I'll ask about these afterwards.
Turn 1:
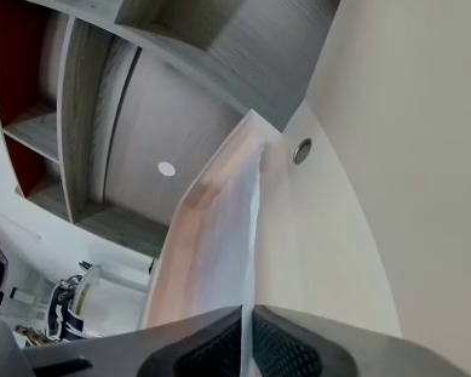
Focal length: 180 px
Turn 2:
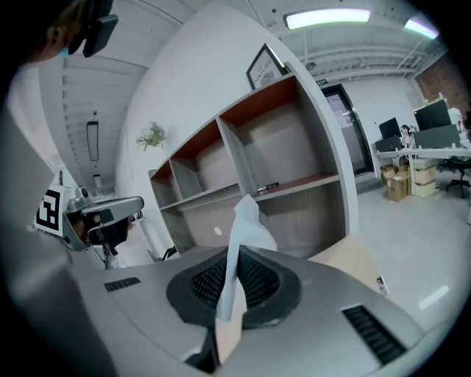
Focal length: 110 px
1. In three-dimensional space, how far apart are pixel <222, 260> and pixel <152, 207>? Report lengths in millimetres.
1331
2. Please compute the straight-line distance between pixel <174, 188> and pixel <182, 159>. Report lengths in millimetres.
277
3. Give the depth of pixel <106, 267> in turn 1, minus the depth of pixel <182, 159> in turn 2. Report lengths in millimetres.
699
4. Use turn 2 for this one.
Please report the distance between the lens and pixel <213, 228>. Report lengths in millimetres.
609
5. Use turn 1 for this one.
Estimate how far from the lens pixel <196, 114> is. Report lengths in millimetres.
382
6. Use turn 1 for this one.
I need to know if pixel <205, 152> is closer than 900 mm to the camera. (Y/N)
Y
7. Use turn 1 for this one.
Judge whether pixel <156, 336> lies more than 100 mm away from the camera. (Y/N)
N
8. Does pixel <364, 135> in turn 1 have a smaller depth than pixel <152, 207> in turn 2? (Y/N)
Y
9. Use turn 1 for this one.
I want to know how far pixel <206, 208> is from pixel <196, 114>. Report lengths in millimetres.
205
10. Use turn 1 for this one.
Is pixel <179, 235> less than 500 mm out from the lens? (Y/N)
Y
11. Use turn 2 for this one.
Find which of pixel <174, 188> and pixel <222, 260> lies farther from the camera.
pixel <174, 188>
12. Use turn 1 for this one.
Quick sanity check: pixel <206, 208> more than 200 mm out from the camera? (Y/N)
Y
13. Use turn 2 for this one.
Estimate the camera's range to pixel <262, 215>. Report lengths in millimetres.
392
